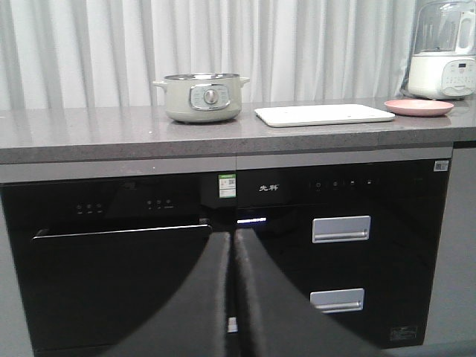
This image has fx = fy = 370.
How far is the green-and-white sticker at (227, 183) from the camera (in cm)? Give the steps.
Real span ≈ 6.3 cm
Edges: (227, 174), (227, 197)
Apparent span = 197 - 174 = 23 px
Distance from the camera = focal length × real span / apparent span = 370 × 6.3 / 23 = 101.3 cm
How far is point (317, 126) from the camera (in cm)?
103.5
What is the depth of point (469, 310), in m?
1.155
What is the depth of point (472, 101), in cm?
136.3
